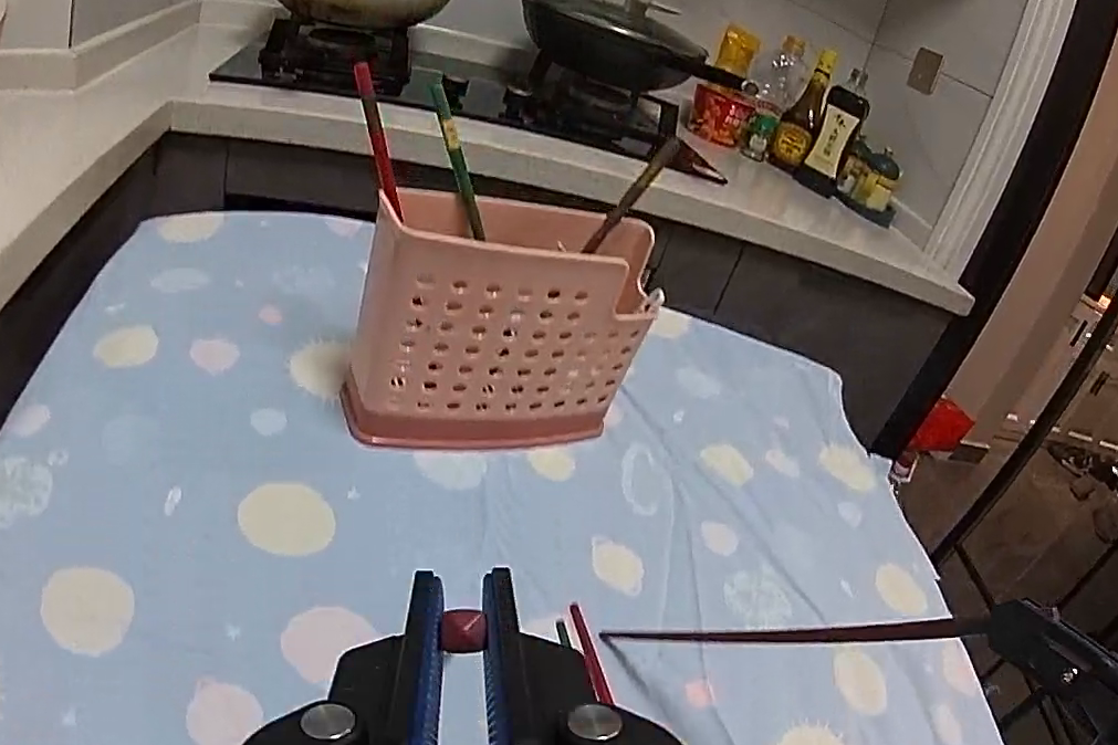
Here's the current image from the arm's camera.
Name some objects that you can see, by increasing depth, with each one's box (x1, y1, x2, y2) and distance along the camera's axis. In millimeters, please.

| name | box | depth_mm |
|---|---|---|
| pink plastic basket | [342, 189, 656, 450] | 394 |
| sauce bottle | [803, 69, 870, 187] | 1043 |
| sauce bottle | [767, 49, 838, 174] | 1156 |

